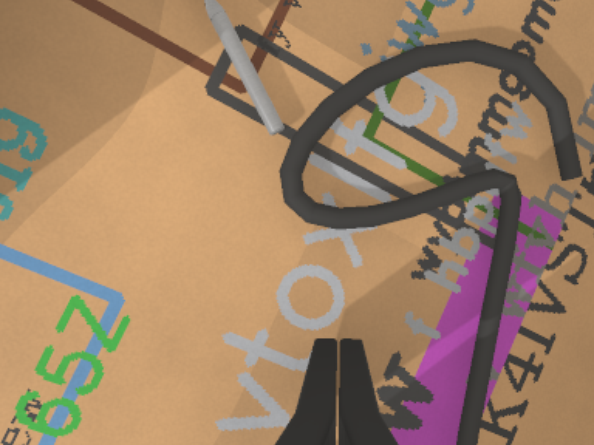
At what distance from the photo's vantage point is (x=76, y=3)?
106 millimetres

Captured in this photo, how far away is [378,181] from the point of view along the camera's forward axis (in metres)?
0.12

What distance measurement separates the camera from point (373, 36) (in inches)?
4.62

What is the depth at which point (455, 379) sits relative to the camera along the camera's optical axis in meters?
0.12

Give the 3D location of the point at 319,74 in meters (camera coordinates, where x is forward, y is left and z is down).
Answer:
(0.115, -0.006, -0.036)

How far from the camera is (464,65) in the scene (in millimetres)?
122

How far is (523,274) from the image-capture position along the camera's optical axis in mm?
123

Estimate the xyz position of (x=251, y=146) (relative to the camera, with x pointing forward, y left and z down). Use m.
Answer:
(0.111, 0.010, -0.018)

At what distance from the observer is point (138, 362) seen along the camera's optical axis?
10.5 cm

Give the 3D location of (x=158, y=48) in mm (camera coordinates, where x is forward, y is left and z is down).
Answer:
(109, 30, -38)

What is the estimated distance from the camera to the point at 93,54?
106 mm

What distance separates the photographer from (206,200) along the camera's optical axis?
109 millimetres
